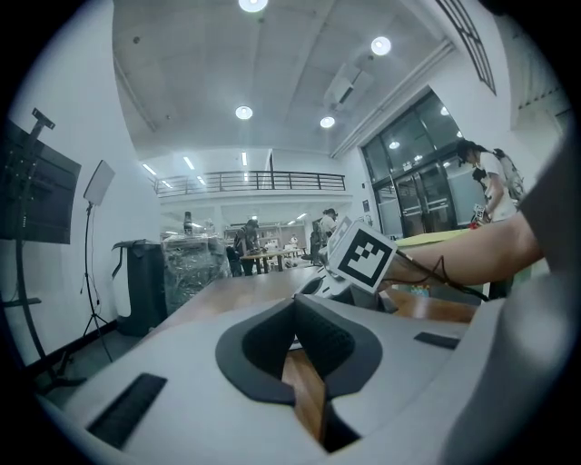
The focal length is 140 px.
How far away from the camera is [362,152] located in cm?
480.2

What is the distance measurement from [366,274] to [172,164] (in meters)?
7.293

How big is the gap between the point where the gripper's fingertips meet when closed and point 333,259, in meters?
0.060

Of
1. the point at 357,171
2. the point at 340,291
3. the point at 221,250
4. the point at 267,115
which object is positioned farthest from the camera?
the point at 357,171

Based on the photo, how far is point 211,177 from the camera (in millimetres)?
4254

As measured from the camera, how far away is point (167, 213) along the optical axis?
10.950 feet

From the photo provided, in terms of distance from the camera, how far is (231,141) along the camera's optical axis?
4345mm

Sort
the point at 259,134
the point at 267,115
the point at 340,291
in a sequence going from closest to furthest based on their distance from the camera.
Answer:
the point at 340,291, the point at 267,115, the point at 259,134

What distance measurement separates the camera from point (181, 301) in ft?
2.938

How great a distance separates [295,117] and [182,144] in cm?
425.2

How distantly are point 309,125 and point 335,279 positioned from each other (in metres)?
5.922

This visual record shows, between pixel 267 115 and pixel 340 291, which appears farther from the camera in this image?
pixel 267 115

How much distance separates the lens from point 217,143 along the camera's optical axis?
423.1 centimetres

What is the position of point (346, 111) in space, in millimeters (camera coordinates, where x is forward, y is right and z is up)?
(3836, 1968, 4352)

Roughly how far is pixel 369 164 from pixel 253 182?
4.539 m

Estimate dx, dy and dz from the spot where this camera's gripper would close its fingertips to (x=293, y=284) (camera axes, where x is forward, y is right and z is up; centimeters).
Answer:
(43.8, -0.1, -17.0)

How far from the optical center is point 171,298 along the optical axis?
87.5 centimetres

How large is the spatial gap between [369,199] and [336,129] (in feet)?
10.280

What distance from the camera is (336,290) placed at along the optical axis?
167 millimetres

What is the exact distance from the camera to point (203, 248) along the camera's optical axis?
102.6 cm

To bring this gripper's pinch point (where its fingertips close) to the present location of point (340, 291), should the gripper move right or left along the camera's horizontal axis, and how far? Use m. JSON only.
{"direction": "right", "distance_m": 0.053}

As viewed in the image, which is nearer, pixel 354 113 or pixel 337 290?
pixel 337 290

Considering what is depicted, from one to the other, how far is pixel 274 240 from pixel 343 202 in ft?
10.493

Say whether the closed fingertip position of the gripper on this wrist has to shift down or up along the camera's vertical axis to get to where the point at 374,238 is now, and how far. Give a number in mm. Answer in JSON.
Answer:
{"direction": "up", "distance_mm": 45}

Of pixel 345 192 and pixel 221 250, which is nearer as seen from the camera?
pixel 221 250

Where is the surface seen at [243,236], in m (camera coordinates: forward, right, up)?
(2.523, -0.917, -0.104)

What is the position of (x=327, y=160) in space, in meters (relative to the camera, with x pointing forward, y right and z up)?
(5.713, 1.598, 3.215)
